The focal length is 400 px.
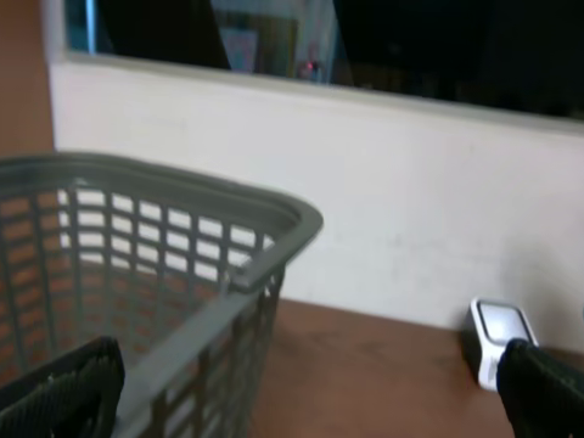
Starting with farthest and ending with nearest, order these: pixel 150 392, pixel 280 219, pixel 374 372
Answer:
pixel 374 372, pixel 280 219, pixel 150 392

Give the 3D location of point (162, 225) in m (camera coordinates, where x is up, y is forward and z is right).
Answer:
(-0.007, 0.400, -0.129)

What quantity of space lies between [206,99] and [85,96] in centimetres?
21.4

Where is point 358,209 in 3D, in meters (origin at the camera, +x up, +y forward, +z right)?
(0.015, 0.665, 0.113)

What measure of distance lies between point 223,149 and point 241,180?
6.1 cm

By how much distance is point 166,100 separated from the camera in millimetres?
665

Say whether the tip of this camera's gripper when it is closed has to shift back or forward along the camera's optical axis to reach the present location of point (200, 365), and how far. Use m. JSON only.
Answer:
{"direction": "forward", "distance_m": 0.106}

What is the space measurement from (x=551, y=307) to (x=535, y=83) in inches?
14.71

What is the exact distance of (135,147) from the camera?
69.8cm

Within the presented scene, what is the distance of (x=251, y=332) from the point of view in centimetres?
27.1

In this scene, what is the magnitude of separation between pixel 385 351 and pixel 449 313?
0.162 metres

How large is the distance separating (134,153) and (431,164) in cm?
50.5

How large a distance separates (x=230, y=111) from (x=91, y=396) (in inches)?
23.94

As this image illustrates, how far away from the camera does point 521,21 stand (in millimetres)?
573

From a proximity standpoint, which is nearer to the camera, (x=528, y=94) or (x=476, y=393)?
(x=476, y=393)

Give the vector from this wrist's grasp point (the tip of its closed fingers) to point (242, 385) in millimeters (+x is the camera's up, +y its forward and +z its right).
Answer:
(-86, 192, -38)

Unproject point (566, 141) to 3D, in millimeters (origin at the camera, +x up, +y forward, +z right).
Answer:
(117, 578, 416)

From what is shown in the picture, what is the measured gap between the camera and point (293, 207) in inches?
13.28

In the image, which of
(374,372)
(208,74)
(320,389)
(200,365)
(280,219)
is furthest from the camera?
(208,74)

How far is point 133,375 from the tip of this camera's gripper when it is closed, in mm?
80

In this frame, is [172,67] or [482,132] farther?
[172,67]

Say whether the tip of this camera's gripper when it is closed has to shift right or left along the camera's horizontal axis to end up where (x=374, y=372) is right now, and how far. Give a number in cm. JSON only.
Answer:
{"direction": "right", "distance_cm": 11.6}

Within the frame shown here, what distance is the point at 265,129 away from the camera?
2.141 ft

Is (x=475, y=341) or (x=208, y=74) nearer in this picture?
(x=475, y=341)

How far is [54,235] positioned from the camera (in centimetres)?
40.5

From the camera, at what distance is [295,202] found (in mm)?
349

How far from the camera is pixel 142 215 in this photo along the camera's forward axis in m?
0.406
